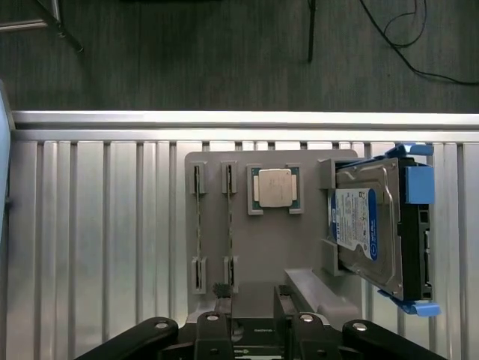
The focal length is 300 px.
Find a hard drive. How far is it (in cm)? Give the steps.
Location: (370, 232)
Endpoints: (376, 160), (381, 289)
Size in the image = √((381 − 376)² + (289 − 160)²) = 129 px
Actual size ≈ 10.1 cm
Depth = focal length × actual size / size in the image = 300 × 10.1 / 129 = 23.5 cm
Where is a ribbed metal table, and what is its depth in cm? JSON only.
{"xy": [97, 247], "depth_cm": 35.1}
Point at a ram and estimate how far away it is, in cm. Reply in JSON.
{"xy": [230, 225], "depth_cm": 34.3}
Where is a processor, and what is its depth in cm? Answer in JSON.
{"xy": [273, 187], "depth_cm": 33.7}
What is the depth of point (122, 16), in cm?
120.2
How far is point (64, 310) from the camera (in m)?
0.348
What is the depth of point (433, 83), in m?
1.261
